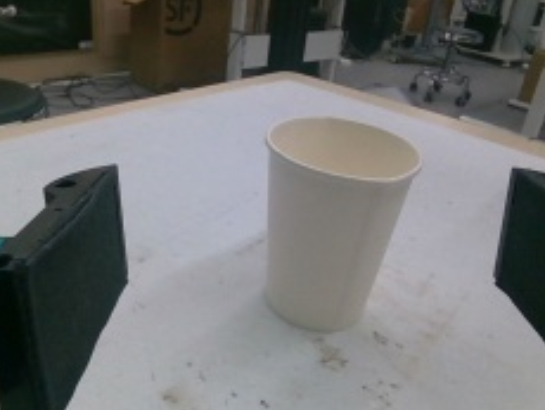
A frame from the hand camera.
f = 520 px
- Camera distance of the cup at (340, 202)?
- 8.5 inches
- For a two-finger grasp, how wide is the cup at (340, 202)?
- 2.3 inches
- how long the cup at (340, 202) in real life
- 4.2 inches
